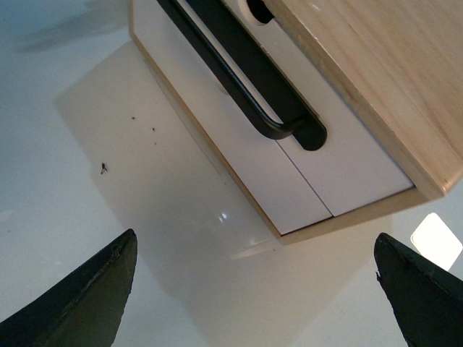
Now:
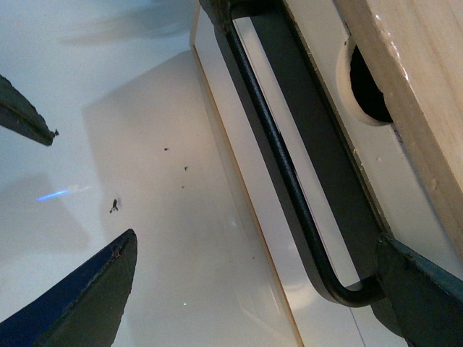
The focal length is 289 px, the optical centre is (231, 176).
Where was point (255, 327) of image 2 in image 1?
[241, 236]
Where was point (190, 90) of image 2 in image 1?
[139, 70]
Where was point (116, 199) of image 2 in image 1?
[103, 162]
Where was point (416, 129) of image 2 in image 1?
[283, 12]
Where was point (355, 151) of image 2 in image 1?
[261, 46]
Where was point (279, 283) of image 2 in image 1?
[250, 196]
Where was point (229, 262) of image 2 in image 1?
[208, 192]
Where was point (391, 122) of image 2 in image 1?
[272, 16]
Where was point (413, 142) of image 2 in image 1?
[284, 20]
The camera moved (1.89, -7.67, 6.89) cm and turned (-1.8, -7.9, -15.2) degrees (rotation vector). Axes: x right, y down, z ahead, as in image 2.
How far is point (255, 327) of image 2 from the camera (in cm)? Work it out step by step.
In image 1: (241, 236)
Lens distortion: small
Corrected for the turn = (241, 236) rotated by (1.8, 7.9, 15.2) degrees = (266, 233)
Shift in y = 233 - 327 = -94 px
Pixels from centre = 233 - 176 = 57 px
Depth = (focal length * move down - pixels from centre * move ahead) / shift = (289 * (-7.67) - 57 * 6.89) / (-94) = (-2216.63 - 392.73) / (-94) = -2609.36 / (-94) = 27.8 cm
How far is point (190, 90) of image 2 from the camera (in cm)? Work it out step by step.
In image 1: (139, 70)
Lens distortion: small
Corrected for the turn = (139, 70) rotated by (1.8, 7.9, 15.2) degrees = (211, 48)
Shift in y = 48 - 90 = -42 px
Pixels from centre = 48 - 176 = -128 px
Depth = (focal length * move down - pixels from centre * move ahead) / shift = (289 * (-7.67) - (-128) * 6.89) / (-42) = (-2216.63 - (-881.92)) / (-42) = -1334.71 / (-42) = 31.8 cm
